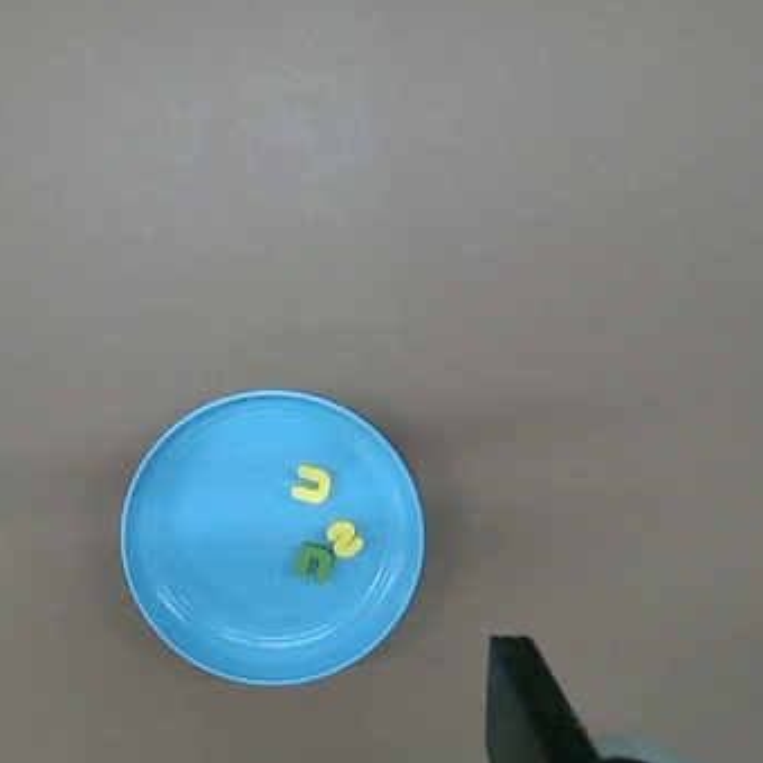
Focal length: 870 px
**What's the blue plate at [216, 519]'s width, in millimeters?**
Roughly 198 mm.

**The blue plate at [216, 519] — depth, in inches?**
Its depth is about 23.1 in.

